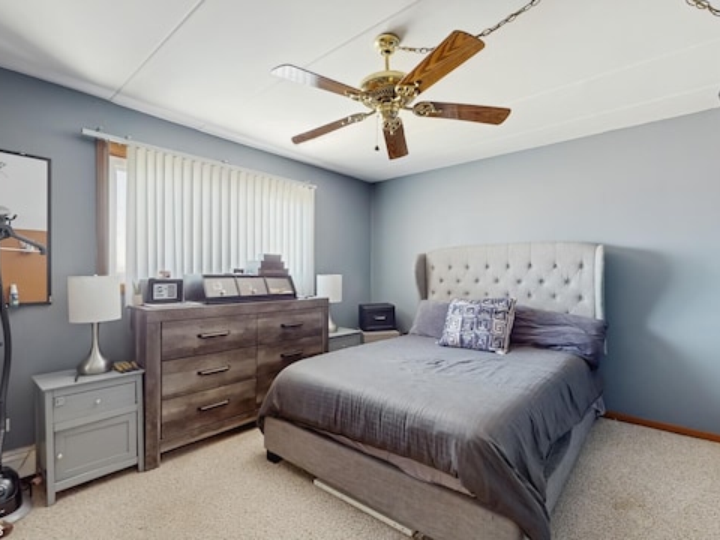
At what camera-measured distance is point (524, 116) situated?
2.80 m

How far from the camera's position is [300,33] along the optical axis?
1.87 meters

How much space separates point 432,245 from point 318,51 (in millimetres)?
2610

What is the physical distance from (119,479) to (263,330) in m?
1.26

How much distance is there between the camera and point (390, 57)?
207cm

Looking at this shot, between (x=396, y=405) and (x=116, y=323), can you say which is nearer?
(x=396, y=405)

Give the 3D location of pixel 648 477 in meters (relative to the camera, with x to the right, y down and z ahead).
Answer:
(1.75, 1.26, 2.18)

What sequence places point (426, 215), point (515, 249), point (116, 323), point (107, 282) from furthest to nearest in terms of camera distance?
1. point (426, 215)
2. point (515, 249)
3. point (116, 323)
4. point (107, 282)

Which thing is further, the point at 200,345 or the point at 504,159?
the point at 504,159

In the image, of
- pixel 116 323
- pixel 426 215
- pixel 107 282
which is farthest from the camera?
pixel 426 215

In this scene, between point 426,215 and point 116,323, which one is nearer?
point 116,323

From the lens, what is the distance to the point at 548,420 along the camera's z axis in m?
1.84

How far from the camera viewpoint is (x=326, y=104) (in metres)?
2.64

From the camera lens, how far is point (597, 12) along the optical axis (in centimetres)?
168

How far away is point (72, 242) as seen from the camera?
2.46m

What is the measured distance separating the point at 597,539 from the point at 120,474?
8.74 feet

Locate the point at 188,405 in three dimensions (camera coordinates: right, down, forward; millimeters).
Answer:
(-1186, 940, 2516)

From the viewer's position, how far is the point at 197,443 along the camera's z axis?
2.68 m

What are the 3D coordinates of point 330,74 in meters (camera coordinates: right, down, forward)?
(-0.18, -1.21, 2.24)

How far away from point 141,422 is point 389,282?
9.89 ft

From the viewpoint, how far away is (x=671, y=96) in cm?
248

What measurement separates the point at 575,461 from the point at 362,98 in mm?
2519

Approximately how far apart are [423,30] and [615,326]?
110 inches
